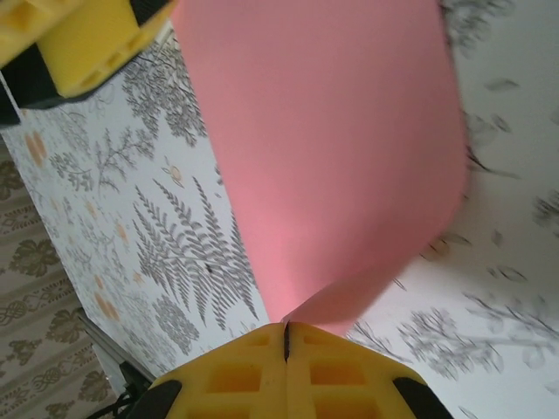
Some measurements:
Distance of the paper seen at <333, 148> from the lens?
~10.2 centimeters

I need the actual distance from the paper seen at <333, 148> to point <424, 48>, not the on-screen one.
~3.6 centimeters

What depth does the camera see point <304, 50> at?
~9.7 centimeters

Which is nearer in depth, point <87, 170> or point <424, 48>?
Point <424, 48>

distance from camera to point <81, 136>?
~25.2 centimeters

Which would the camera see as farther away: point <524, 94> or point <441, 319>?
Point <441, 319>

